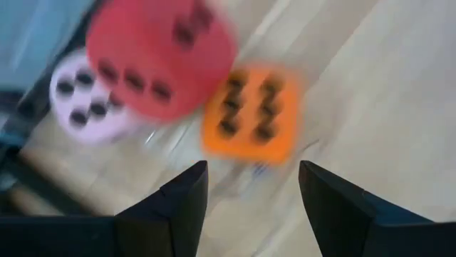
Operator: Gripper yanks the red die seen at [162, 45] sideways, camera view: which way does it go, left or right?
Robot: Right.
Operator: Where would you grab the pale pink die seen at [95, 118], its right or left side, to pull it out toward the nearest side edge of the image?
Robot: Left.
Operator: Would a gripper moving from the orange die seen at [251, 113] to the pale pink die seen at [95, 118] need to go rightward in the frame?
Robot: No.
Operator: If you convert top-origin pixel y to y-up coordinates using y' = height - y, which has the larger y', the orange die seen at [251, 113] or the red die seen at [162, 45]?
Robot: The red die.
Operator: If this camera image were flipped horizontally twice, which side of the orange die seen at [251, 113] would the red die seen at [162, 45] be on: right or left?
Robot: Left.
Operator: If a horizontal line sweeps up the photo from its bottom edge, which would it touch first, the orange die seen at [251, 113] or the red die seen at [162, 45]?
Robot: The orange die.
